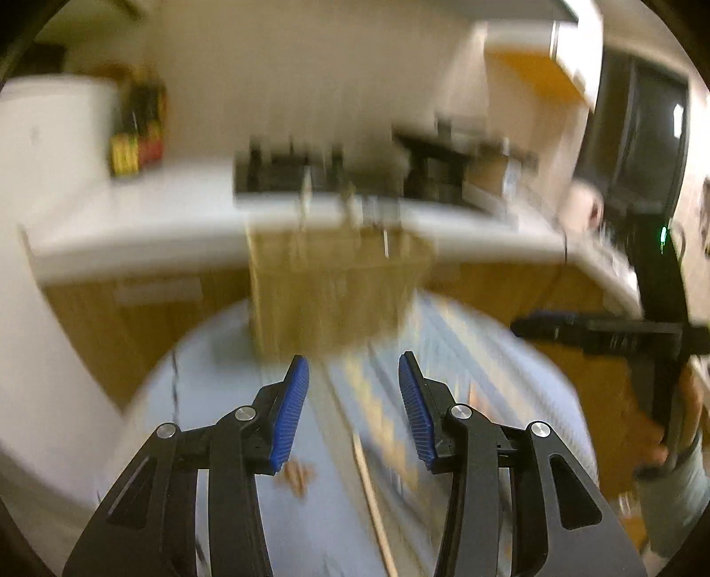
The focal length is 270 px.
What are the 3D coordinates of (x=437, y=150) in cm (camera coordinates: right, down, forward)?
(21.2, -37.0, 61.1)

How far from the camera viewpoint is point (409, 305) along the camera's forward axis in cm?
31.9

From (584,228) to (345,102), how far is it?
3.554 feet

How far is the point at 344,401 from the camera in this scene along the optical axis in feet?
0.887

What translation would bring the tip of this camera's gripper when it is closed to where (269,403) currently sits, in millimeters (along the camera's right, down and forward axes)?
(-28, 1, -49)

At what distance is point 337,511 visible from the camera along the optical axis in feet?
0.582

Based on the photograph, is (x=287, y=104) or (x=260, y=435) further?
(x=287, y=104)

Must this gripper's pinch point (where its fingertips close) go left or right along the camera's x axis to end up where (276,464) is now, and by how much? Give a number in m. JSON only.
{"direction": "left", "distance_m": 0.021}

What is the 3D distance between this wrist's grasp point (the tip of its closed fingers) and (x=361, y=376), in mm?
180

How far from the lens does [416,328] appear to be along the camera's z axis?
381 mm

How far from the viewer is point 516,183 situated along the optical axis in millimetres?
867

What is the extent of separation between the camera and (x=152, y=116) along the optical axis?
42.4 centimetres

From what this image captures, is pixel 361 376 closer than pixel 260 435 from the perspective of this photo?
No

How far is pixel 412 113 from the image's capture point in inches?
32.96

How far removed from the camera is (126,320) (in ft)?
1.003

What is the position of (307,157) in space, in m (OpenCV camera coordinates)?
(-0.106, -0.304, 0.546)

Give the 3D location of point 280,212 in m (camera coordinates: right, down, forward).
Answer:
(-0.100, -0.110, 0.349)

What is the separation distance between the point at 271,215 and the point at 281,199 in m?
0.071

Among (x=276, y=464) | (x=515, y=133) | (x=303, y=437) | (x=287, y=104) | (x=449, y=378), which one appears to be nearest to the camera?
(x=276, y=464)

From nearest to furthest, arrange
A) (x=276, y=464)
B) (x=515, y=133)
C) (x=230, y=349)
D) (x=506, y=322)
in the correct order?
(x=276, y=464) → (x=230, y=349) → (x=506, y=322) → (x=515, y=133)

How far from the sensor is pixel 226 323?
1.049 feet

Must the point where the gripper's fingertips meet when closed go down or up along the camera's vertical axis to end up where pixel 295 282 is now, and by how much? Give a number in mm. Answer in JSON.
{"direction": "up", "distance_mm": 44}

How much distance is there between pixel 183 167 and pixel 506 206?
3.432ft

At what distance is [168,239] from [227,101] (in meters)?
0.623

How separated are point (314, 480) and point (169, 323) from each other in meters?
0.310

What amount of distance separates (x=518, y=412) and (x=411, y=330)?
192mm

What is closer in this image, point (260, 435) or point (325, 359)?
point (260, 435)
